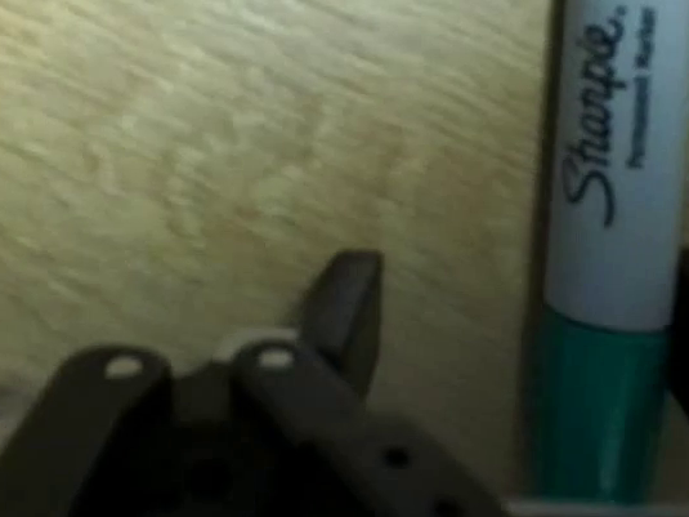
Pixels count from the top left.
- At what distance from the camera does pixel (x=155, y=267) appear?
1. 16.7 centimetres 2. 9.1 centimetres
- 1.
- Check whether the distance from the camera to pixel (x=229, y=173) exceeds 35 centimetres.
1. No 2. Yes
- 1.
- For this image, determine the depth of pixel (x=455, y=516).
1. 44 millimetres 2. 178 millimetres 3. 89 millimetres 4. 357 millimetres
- 3.
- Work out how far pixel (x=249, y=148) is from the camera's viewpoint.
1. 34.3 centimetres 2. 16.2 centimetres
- 2.
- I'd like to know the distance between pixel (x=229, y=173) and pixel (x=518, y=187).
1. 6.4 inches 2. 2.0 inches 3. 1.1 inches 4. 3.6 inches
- 2.
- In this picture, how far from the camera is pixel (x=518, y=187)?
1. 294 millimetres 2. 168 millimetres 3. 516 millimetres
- 2.
